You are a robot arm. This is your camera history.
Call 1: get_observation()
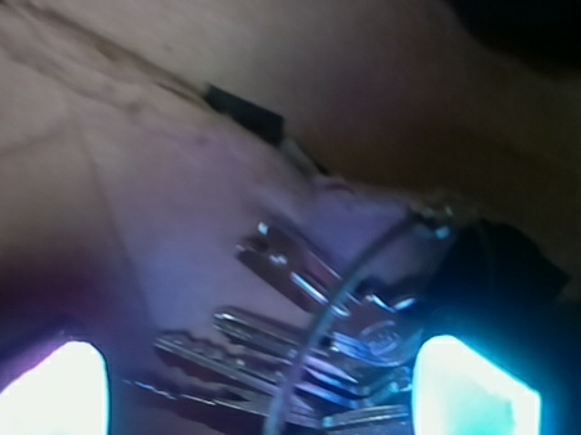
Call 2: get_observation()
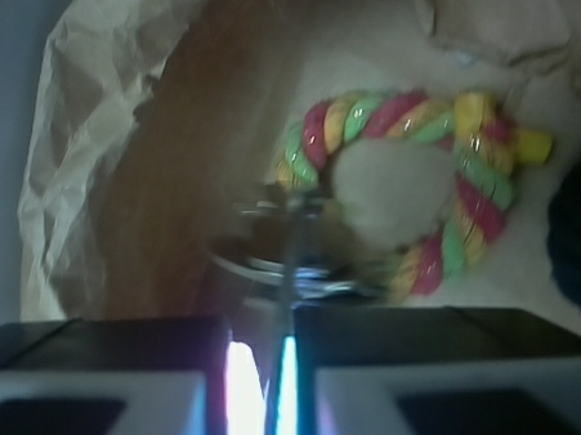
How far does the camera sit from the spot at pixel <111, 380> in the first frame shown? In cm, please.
7.5 centimetres.

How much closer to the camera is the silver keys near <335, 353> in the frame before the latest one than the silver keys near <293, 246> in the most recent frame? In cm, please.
10.9 centimetres.

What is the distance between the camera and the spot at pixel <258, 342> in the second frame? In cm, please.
19.2 centimetres.

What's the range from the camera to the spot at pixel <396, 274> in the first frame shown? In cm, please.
7.4 centimetres.

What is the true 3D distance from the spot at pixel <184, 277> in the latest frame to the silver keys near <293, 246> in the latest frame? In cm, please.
4.9 centimetres.

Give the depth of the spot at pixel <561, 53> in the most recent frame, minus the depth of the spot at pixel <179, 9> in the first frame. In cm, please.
8.6 centimetres.

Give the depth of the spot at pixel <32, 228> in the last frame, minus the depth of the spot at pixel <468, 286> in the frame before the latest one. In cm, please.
2.2 centimetres.

